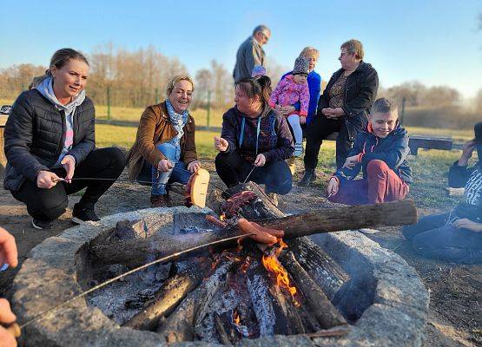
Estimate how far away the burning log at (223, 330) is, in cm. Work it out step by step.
Opposite edges: (215, 312), (229, 345)
Actual span ≈ 18.3 cm
Span in the image = √((229 − 215)² + (345 − 312)²) = 36 px
Focal length ≈ 360 px
Distance = focal length × actual span / span in the image = 360 × 18.3 / 36 = 183.0 cm
